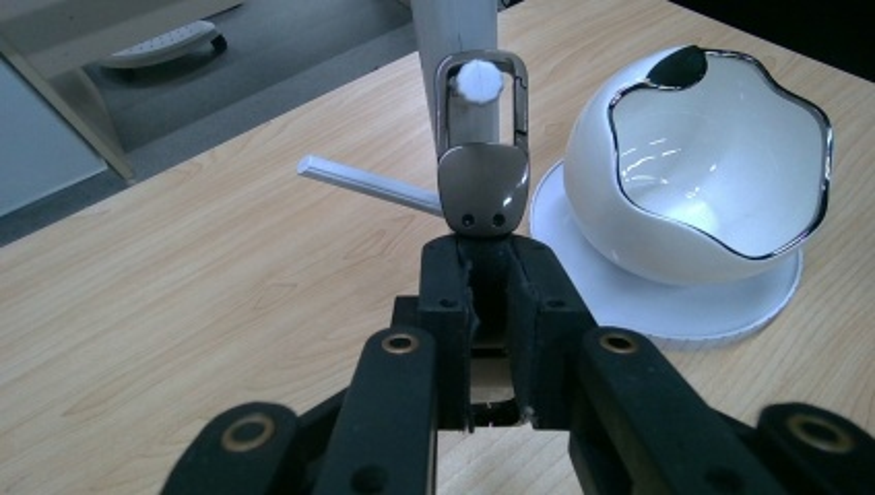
### If I'm looking through this camera, how far away is the bowl at [700, 149]? In inches, please.
11.2

### narrower than 3 inches, the bowl at [700, 149]?
no

